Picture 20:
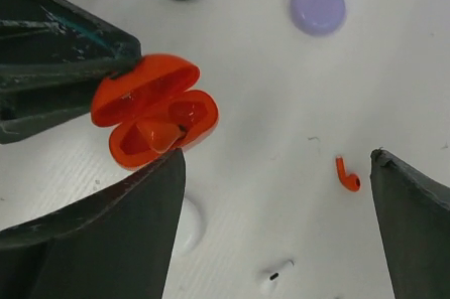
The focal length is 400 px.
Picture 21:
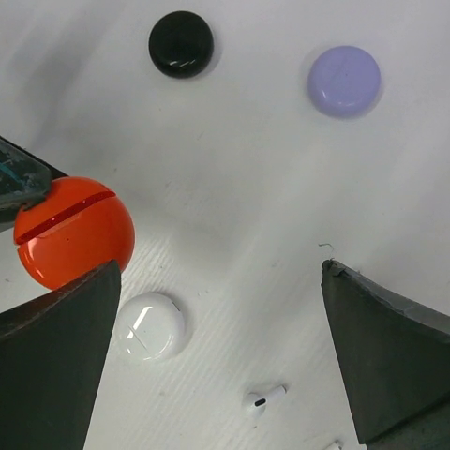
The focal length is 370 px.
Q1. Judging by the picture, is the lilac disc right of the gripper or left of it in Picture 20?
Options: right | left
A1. right

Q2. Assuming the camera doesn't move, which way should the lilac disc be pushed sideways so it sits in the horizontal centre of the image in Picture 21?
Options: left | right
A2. left

